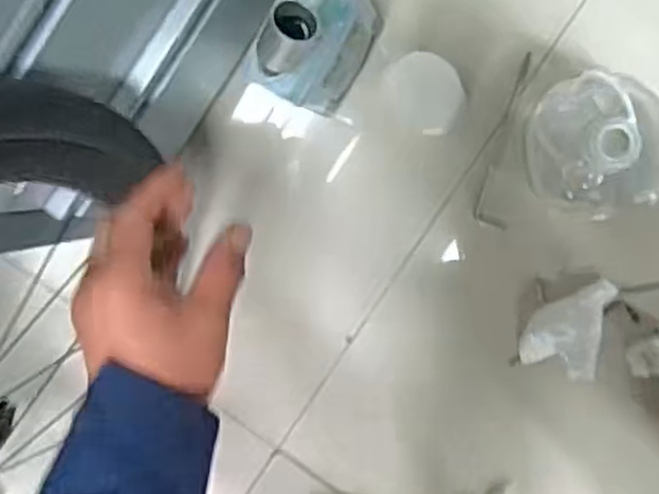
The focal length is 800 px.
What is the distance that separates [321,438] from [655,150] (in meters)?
0.46

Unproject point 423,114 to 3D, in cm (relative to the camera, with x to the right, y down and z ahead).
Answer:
(8.7, -12.2, 72.6)

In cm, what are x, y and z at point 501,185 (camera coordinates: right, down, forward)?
(17.6, -6.3, 79.8)

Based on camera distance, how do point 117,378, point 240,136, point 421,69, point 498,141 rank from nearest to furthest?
1. point 117,378
2. point 421,69
3. point 498,141
4. point 240,136

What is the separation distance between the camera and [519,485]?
84.1cm

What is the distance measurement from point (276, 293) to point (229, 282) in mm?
448

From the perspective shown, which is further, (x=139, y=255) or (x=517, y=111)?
(x=517, y=111)

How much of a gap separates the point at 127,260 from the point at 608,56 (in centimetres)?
56.3

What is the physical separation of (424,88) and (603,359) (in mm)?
339

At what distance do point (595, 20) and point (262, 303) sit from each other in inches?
18.40

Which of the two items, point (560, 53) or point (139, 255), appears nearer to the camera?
point (139, 255)

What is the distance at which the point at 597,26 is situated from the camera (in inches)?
30.87

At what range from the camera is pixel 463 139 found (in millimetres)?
813

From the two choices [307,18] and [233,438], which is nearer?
[307,18]

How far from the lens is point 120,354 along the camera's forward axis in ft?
1.39

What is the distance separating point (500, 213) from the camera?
805mm

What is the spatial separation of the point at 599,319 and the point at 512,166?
0.579 feet

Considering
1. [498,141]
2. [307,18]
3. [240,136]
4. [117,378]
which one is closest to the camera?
[117,378]

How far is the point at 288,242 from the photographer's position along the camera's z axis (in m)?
0.88

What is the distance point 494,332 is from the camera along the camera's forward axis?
0.82m

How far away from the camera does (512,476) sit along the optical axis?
842 millimetres

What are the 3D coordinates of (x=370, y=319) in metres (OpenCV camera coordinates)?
(0.044, 0.078, 0.852)

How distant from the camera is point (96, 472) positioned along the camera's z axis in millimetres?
405
